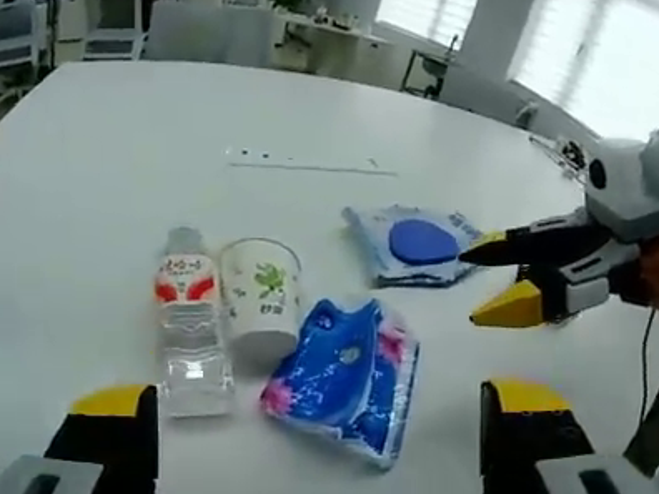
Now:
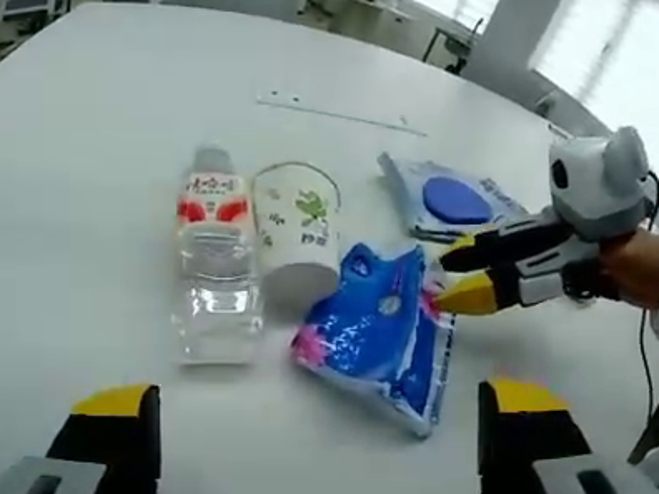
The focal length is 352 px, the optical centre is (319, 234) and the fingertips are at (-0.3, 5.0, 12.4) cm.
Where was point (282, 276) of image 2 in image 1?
[245, 342]
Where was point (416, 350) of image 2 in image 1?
[373, 394]
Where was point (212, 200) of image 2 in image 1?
[182, 281]
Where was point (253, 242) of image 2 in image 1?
[220, 312]
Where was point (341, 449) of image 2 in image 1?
[308, 484]
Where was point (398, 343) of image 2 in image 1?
[356, 389]
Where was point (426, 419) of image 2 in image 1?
[386, 455]
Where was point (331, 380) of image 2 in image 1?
[296, 426]
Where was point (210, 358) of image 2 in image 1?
[189, 411]
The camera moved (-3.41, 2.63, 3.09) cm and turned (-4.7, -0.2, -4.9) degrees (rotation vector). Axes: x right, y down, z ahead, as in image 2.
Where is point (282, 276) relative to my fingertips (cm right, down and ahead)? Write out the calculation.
In image 1: (245, 342)
Lens distortion: too large to triangulate
Estimated depth ≈ 21.5 cm
Right of the camera = (x - centre x) · depth / focal length = (282 - 319) · 21.5 / 352 = -2.3 cm
Down from the camera = (y - centre y) · depth / focal length = (276 - 234) · 21.5 / 352 = 2.6 cm
From the fingertips = (right, down, depth) - fingertips = (-2.3, 2.6, 21.5) - (-0.3, 5.0, 12.4) = (-2.0, -2.4, 9.1) cm
Would the fingertips close on that exact spot? no
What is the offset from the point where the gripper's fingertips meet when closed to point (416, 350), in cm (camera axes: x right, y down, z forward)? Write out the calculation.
In image 1: (373, 394)
Lens distortion: large, but it mostly cancels out here
Without the rotation = (373, 394) rotated by (4.7, 0.2, 4.9) degrees = (360, 364)
Disparity in x = 360 - 416 = -56 px
Pixels from centre = 360 - 319 = 41 px
Depth = (focal length · move right - pixels from centre · move ahead) / disparity = (352 · (-3.41) - 41 · 3.09) / (-56) = (-1200.32 - 126.69) / (-56) = -1327.01 / (-56) = 23.7 cm
Right of the camera ≈ 7.1 cm
Down from the camera ≈ 8.4 cm
From the fingertips = (right, down, depth) - fingertips = (7.1, 8.4, 23.7) - (-0.3, 5.0, 12.4) = (7.4, 3.4, 11.3) cm
Would the fingertips close on that exact spot? no
